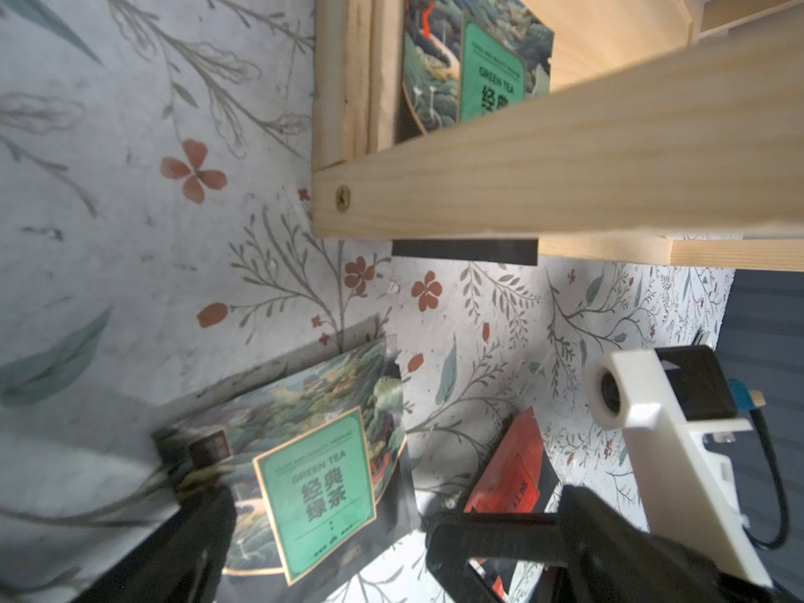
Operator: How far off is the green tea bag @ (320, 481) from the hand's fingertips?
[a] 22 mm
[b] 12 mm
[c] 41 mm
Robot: [c]
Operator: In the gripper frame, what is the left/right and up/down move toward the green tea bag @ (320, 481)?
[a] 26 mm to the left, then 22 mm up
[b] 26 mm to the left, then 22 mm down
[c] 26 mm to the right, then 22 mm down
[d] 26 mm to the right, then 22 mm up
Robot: [b]
